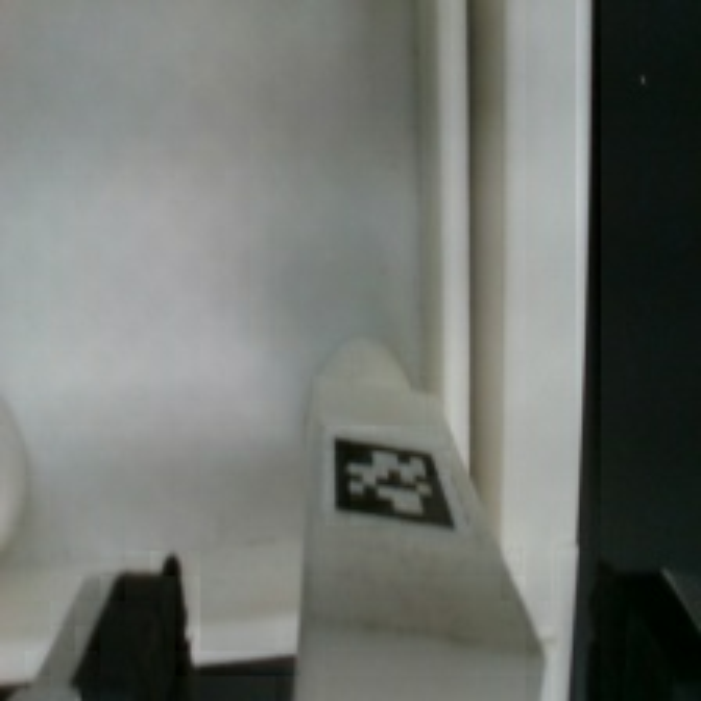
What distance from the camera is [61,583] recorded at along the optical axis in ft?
0.481

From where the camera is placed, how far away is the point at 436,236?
0.133 metres

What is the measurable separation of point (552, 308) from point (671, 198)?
0.056 meters

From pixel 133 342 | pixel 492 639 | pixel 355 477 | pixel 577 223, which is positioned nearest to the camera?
pixel 492 639

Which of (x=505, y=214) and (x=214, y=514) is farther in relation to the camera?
(x=214, y=514)

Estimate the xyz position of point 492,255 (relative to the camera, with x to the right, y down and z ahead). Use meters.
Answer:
(0.034, -0.013, 0.124)

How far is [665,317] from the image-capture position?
0.151m

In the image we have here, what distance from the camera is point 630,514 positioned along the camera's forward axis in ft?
0.522

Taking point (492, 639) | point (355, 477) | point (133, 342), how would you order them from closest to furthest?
point (492, 639) → point (355, 477) → point (133, 342)

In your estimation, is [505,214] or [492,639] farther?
[505,214]

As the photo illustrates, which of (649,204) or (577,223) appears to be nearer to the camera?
(577,223)

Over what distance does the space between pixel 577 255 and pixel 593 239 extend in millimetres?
33

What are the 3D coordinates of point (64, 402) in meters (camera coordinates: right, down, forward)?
(-0.083, 0.009, 0.141)

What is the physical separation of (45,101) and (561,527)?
0.149 metres

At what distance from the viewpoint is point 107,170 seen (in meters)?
0.134

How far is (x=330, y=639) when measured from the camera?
64 mm

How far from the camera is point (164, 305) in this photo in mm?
140

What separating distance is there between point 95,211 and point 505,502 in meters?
0.118

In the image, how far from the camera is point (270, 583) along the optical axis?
0.147 m

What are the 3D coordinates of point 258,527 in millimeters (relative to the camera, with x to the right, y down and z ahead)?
(-30, 31, 150)

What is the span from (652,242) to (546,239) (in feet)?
0.172

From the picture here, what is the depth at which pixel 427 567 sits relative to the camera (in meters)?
0.076
